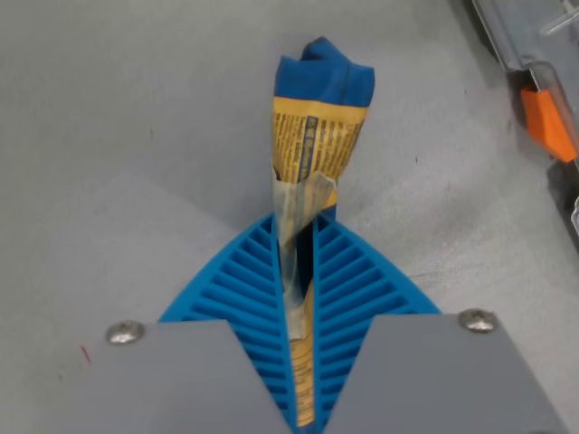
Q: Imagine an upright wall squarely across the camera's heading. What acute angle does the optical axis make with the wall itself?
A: 22°.
